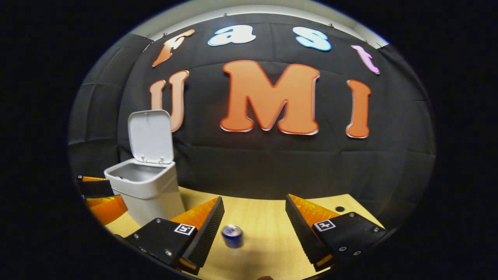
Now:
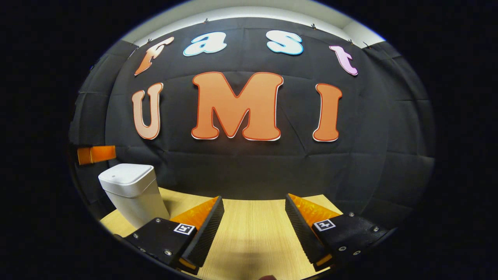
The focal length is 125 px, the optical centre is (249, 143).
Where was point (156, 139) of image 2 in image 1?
[178, 131]
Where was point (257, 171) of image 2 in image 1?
[291, 168]
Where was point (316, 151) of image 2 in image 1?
[348, 147]
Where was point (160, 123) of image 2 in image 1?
[184, 113]
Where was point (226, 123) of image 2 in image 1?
[261, 113]
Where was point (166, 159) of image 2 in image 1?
[187, 154]
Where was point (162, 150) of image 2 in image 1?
[183, 144]
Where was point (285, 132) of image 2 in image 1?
[321, 126]
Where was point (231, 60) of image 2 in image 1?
[263, 51]
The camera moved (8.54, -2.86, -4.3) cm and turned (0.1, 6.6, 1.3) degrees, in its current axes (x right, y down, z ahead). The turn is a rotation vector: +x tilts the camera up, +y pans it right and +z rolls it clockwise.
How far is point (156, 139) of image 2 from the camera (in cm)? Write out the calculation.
Same point in image 1: (178, 131)
Lens distortion: too large to triangulate
Depth ≈ 49.8 cm
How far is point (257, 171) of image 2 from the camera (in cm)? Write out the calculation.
Same point in image 1: (291, 168)
Lens distortion: too large to triangulate
Depth ≈ 56.6 cm
